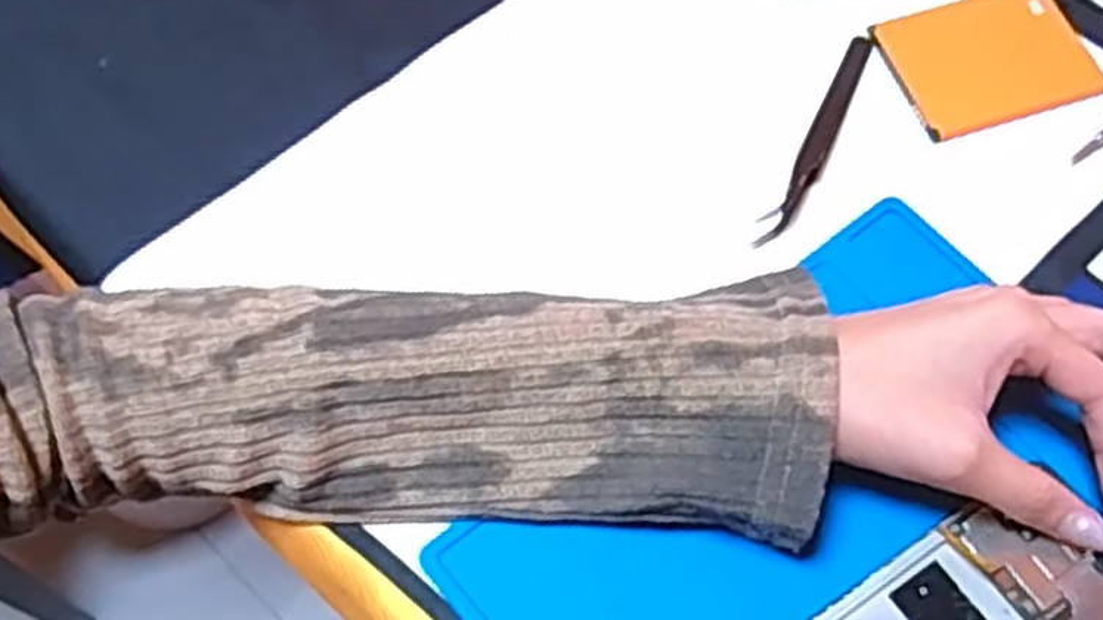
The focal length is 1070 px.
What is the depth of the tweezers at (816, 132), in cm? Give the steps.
Edge pixels: (868, 35), (774, 240)
Actual size across the line of sight ~ 8.9 cm
Size in pixels = sqrt((868 - 774)**2 + (240 - 35)**2) = 226 px
Distance from the camera = focal length * actual size / size in pixels = 1070 * 8.9 / 226 = 42.1 cm
